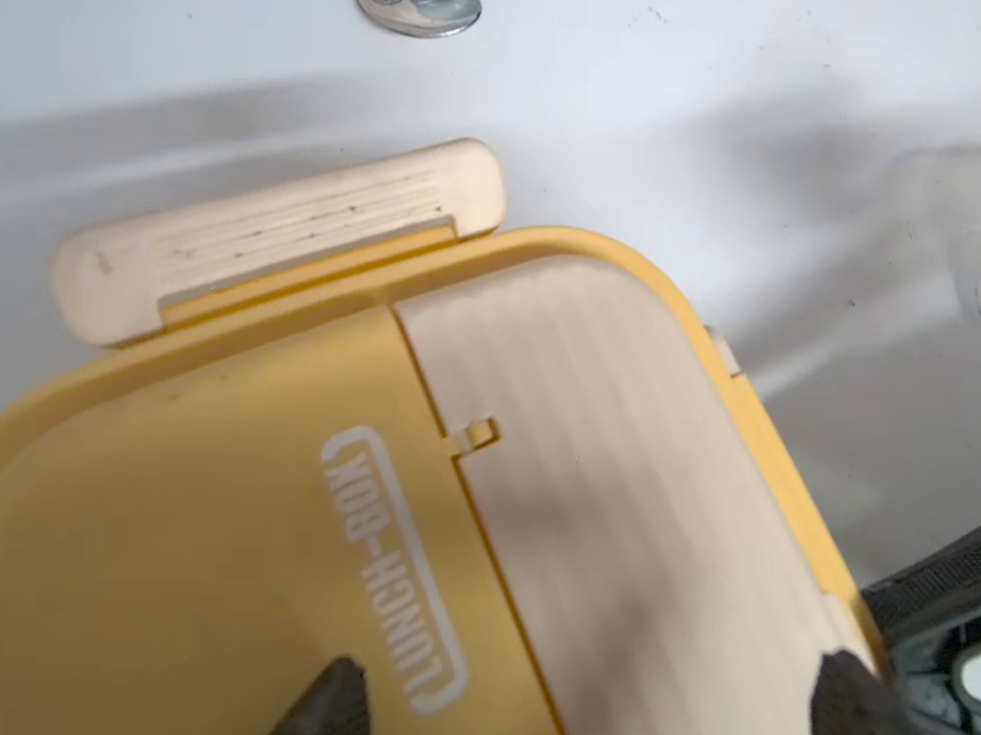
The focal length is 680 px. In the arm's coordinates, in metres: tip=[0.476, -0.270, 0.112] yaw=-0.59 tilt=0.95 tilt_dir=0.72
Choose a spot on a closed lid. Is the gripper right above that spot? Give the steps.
Closed lid: pixel (204, 546)
Spot straight below the gripper: (549, 679)
Offset right in the image ≈ -0.054 m
Offset up in the image ≈ 0.017 m
Image right, in the arm's axes = (cos(yaw), sin(yaw)) = (cos(-0.59), sin(-0.59)) = (0.831, -0.556)
Image up, in the arm's axes = (-sin(yaw), cos(yaw)) = (0.556, 0.831)
Move = offset right · image right + offset up · image up = -0.054 · (0.831, -0.556) + 0.017 · (0.556, 0.831) = (-0.035, 0.044) m
Target = tip + move = (0.476, -0.270) + (-0.035, 0.044) = (0.441, -0.226) m
Distance to move = √((-0.035)² + 0.044²) = 0.056 m
Lined up (within 0.02 m)? 0.056 ≥ 0.02, so no
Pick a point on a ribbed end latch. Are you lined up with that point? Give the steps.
Ribbed end latch: pixel (280, 242)
Spot straight below the gripper: (549, 679)
Offset right in the image ≈ -0.051 m
Offset up in the image ≈ 0.065 m
Image right, in the arm's axes = (cos(yaw), sin(yaw)) = (cos(-0.59), sin(-0.59)) = (0.831, -0.556)
Image up, in the arm's axes = (-sin(yaw), cos(yaw)) = (0.556, 0.831)
Move = offset right · image right + offset up · image up = -0.051 · (0.831, -0.556) + 0.065 · (0.556, 0.831) = (-0.006, 0.082) m
Target = tip + move = (0.476, -0.270) + (-0.006, 0.082) = (0.470, -0.188) m
Distance to move = √((-0.006)² + 0.082²) = 0.082 m
Lined up (within 0.02 m)? 0.082 ≥ 0.02, so no
